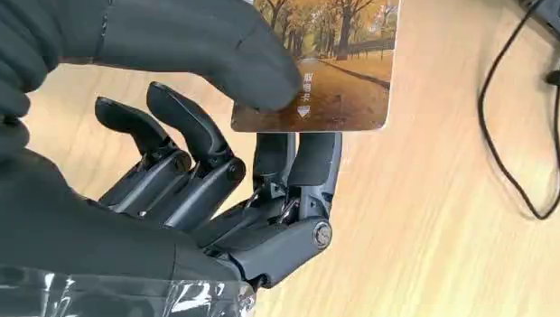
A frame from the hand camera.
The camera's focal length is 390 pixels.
[request] whether pixel x=104, y=135 is farther from the viewer than pixel x=115, y=111
[reply] yes
[request] In this picture, how far from the camera is pixel x=498, y=165? I need it in cm. Roughly is fine.
[reply] 38 cm
[request] What's the camera depth reading for pixel x=460, y=304? I need it in cm. Roughly is fine.
[reply] 38 cm
[request] Guess how far pixel x=443, y=216 is from the lens. I need it in cm. Roughly is fine.
[reply] 36 cm
[request] How far does the camera sit from pixel x=271, y=313? I need it in cm. Roughly is fine.
[reply] 30 cm
[request] Quick check: how far is pixel x=460, y=304 from pixel x=443, y=216? I need it in cm. Roughly is fine.
[reply] 9 cm
[request] How much distance separates the camera from pixel x=443, y=242? I need it in cm. Roughly is fine.
[reply] 36 cm
